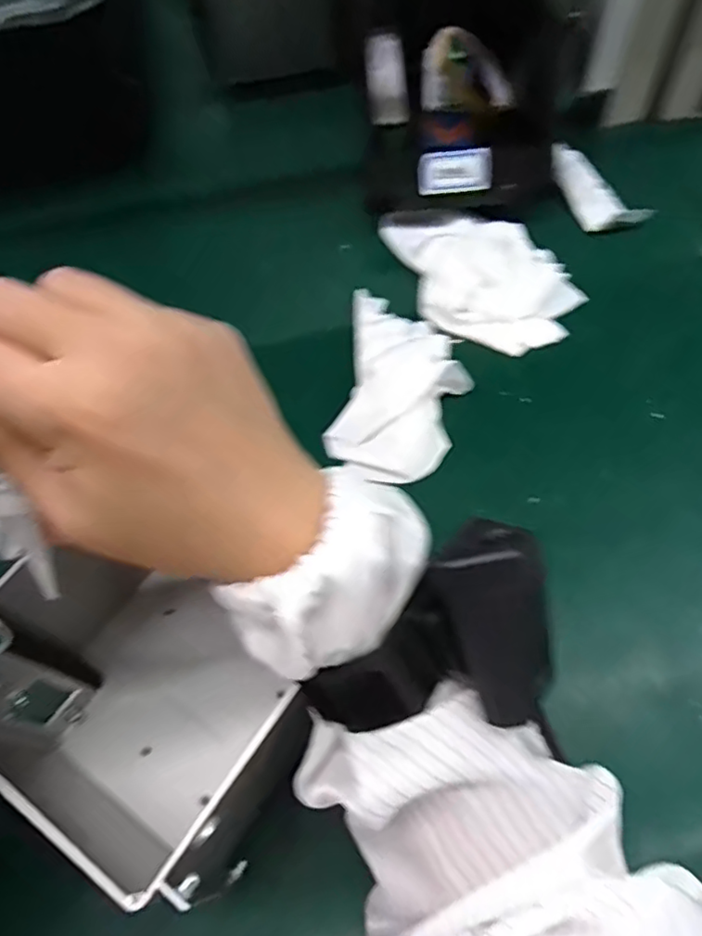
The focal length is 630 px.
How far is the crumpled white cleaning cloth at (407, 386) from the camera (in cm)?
46.4
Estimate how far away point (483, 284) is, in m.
0.492
